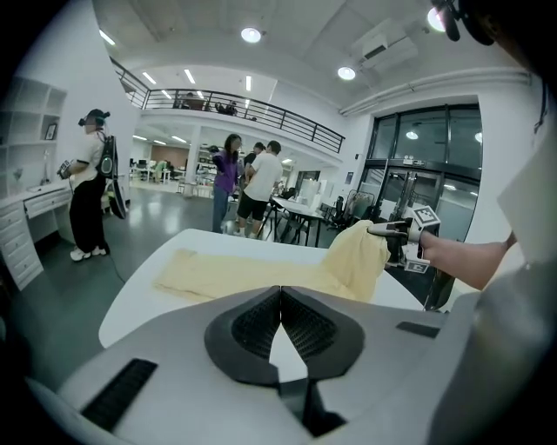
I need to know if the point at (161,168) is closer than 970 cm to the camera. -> Yes.
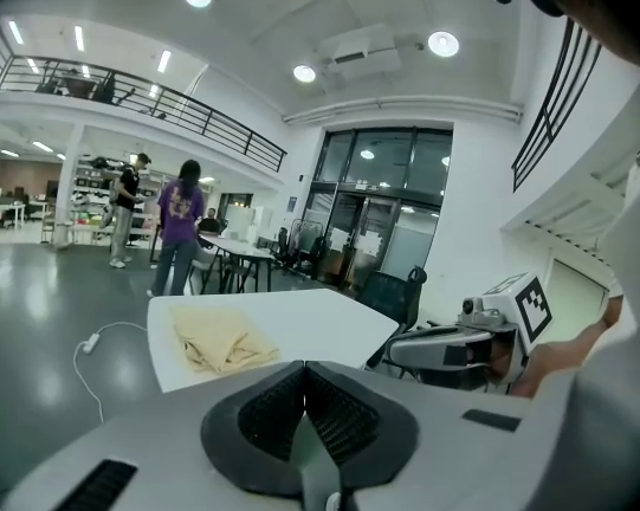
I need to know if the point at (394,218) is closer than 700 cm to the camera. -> Yes.
